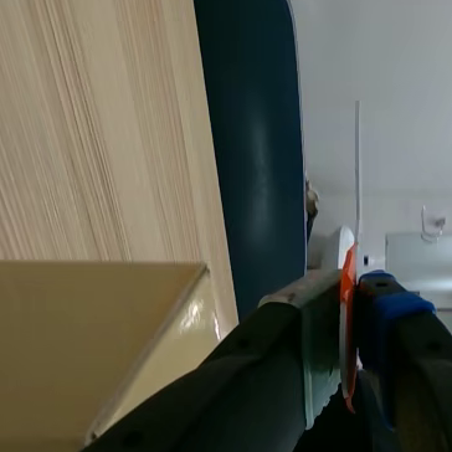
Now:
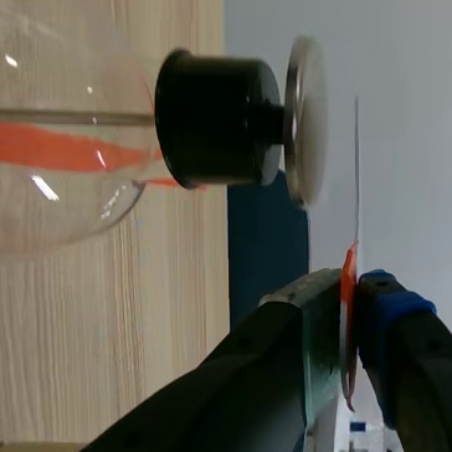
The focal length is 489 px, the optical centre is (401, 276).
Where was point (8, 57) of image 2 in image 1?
out of view
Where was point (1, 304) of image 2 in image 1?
out of view
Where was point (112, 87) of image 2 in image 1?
out of view
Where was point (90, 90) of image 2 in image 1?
out of view
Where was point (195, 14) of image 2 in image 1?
out of view
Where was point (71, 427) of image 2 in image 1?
[37, 251]
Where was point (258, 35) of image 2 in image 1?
out of view
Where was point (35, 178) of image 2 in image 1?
out of view
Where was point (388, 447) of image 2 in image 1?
hidden
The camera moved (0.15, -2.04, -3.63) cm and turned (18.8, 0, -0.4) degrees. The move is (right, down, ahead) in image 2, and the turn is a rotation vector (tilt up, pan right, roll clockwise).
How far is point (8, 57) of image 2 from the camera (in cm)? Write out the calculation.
Match in image 1: out of view, so can't triangulate
Depth by eye: about 22.5 cm
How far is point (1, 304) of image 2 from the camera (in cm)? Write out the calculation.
Match in image 1: out of view, so can't triangulate
Depth by eye: about 22.1 cm
